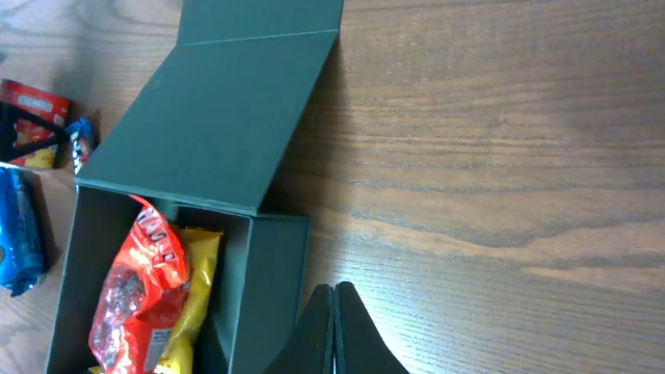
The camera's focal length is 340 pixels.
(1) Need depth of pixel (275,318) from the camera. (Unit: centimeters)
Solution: 25.4
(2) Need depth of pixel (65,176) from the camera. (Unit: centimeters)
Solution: 43.5
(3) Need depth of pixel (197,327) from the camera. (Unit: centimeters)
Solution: 30.5
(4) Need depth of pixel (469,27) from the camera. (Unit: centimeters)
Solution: 25.2
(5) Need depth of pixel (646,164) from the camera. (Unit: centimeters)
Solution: 20.2
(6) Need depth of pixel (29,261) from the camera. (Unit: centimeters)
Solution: 41.1
